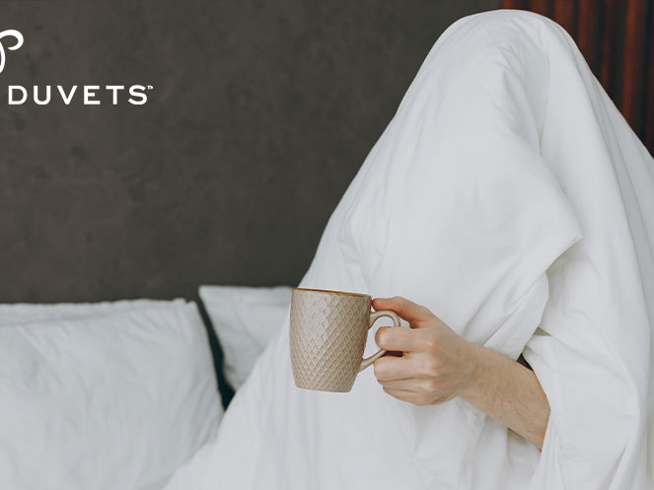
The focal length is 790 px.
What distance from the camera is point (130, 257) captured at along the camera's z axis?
1.93 meters

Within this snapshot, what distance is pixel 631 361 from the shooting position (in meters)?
0.91

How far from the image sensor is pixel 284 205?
2.14 meters

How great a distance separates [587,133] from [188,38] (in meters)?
1.24

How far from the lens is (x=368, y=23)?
2.23m

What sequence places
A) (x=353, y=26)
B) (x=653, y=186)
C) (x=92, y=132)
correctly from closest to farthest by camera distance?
(x=653, y=186), (x=92, y=132), (x=353, y=26)

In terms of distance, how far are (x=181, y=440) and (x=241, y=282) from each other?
543mm

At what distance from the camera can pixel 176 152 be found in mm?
1974

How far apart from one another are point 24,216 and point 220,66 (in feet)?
2.03

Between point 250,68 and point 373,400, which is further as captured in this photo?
point 250,68

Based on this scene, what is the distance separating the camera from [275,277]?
2.15 meters

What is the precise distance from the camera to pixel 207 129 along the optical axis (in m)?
2.01

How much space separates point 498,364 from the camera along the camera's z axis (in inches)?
37.3

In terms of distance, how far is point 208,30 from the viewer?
78.7 inches

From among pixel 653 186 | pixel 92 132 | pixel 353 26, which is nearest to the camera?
pixel 653 186

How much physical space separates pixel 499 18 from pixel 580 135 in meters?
0.20

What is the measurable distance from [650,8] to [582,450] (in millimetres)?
2225

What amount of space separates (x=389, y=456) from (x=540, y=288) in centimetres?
33

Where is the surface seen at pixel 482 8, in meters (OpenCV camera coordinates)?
(0.46, -0.71, 2.37)

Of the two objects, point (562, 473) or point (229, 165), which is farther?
point (229, 165)

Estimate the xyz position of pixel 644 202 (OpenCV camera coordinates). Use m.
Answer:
(0.44, -0.06, 1.10)

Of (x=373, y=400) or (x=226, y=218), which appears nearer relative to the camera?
(x=373, y=400)

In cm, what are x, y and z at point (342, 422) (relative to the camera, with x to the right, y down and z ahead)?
(2, 25, 113)
